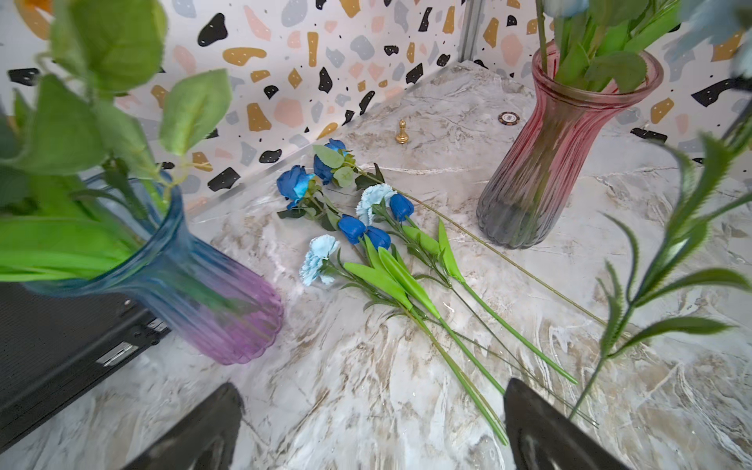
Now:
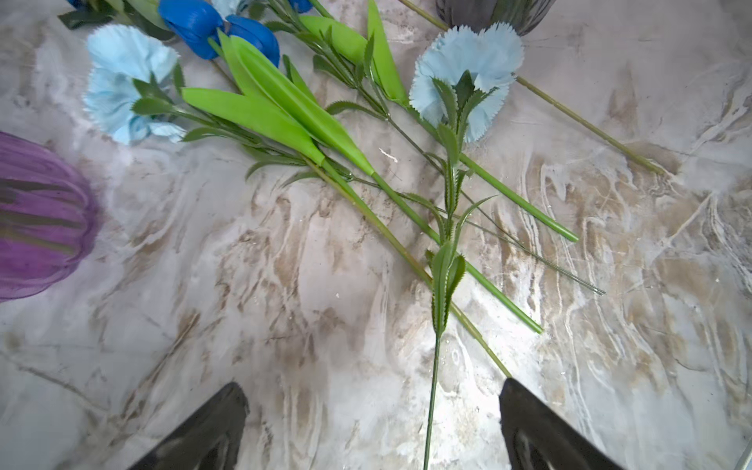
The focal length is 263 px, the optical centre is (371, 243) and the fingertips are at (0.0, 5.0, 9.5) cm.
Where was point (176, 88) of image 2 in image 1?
[338, 261]
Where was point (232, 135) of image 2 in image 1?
[361, 286]
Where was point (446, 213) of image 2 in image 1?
[486, 350]
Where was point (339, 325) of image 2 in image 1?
[414, 415]
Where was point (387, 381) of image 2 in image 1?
[444, 462]
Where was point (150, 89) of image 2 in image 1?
[327, 261]
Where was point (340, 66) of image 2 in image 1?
[422, 254]
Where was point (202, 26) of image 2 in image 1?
[358, 233]
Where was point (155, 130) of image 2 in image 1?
[322, 279]
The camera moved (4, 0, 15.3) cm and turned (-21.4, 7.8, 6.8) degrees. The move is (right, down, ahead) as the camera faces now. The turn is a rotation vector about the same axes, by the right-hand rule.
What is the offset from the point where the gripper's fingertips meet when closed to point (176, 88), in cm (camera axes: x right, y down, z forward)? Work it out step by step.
Same point in image 1: (338, 261)
Lens distortion: small
Without the rotation = (338, 261) rotated by (21.4, -7.8, -6.8) degrees = (295, 166)
Shift in x = 295 - 176 = 119 px
Pixels from centre = 295 - 371 = -76 px
Depth = (focal length · move right - pixels from centre · move ahead) / shift = (263 · 4 - (-76) · 15.3) / 119 = (1052 - (-1162.8)) / 119 = 2214.8 / 119 = 18.6 cm
Right of the camera ≈ -13.8 cm
Down from the camera ≈ -10.3 cm
From the fingertips = (right, down, depth) - fingertips = (-13.8, -10.3, 18.6) - (0.0, 5.0, 9.5) = (-13.8, -15.3, 9.1) cm
If I closed now, would that point be between the fingertips? no
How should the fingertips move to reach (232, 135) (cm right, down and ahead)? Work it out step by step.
Same point in image 1: (361, 286)
Lens distortion: small
Without the rotation = (361, 286) rotated by (21.4, -7.8, -6.8) degrees = (323, 190)
Shift in x = 323 - 232 = 91 px
Pixels from centre = 323 - 371 = -48 px
Depth = (focal length · move right - pixels from centre · move ahead) / shift = (263 · 4 - (-48) · 15.3) / 91 = (1052 - (-734.4)) / 91 = 1786.4 / 91 = 19.6 cm
Right of the camera ≈ -10.4 cm
Down from the camera ≈ -7.6 cm
From the fingertips = (right, down, depth) - fingertips = (-10.4, -7.6, 19.6) - (0.0, 5.0, 9.5) = (-10.4, -12.6, 10.1) cm
If I closed now, would that point be between the fingertips? no
